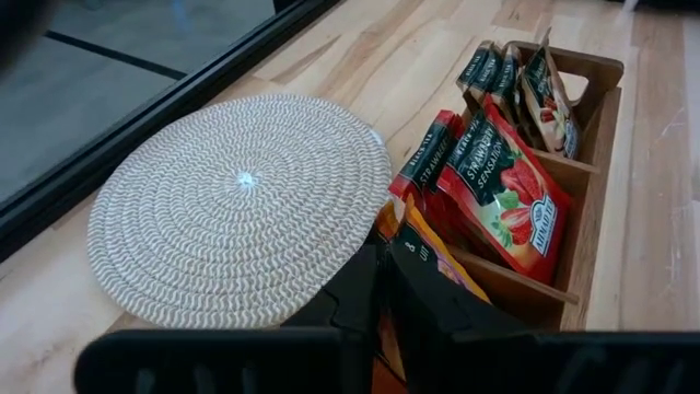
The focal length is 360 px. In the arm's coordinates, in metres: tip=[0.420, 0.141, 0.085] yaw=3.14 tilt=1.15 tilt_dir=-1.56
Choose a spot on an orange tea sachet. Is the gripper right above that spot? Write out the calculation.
Orange tea sachet: at (439, 257)
Spot straight below the gripper: (380, 359)
Offset right in the image: about 0.021 m
Offset up in the image: about 0.014 m
Image right, in the arm's axes = (cos(yaw), sin(yaw)) = (cos(3.14), sin(3.14)) = (-1.000, 0.002)
Image up, in the arm's axes = (-sin(yaw), cos(yaw)) = (-0.002, -1.000)
Move = offset right * image right + offset up * image up = 0.021 * (-1.000, 0.002) + 0.014 * (-0.002, -1.000) = (-0.021, -0.014) m
Goal = tip + move = (0.420, 0.141) + (-0.021, -0.014) = (0.399, 0.127) m
Distance to move = sqrt((-0.021)^2 + (-0.014)^2) = 0.025 m
Lined up (within 0.02 m)? 0.025 >= 0.02, so no
